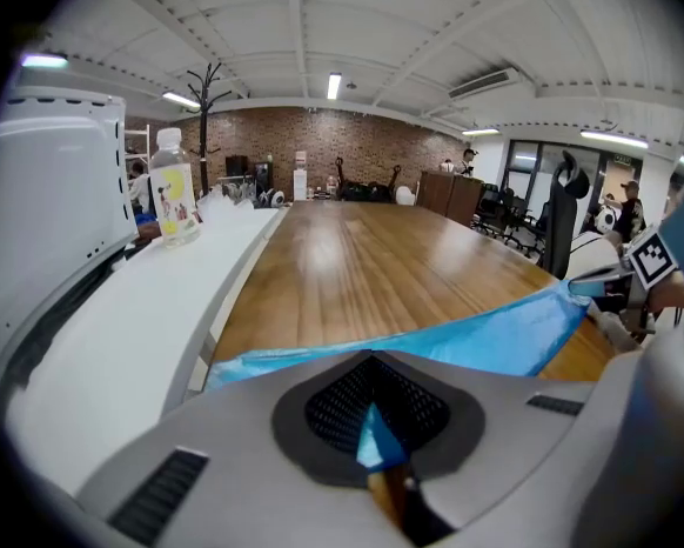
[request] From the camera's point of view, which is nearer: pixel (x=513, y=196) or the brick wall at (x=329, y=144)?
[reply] pixel (x=513, y=196)
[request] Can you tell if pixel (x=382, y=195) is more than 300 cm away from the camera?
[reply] yep
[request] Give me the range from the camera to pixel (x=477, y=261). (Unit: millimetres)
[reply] ~290 mm
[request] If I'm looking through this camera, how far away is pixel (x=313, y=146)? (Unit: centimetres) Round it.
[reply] ~374 cm
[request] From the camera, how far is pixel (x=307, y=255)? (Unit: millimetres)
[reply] ~285 mm
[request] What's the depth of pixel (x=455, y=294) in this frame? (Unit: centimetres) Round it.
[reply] ~20 cm
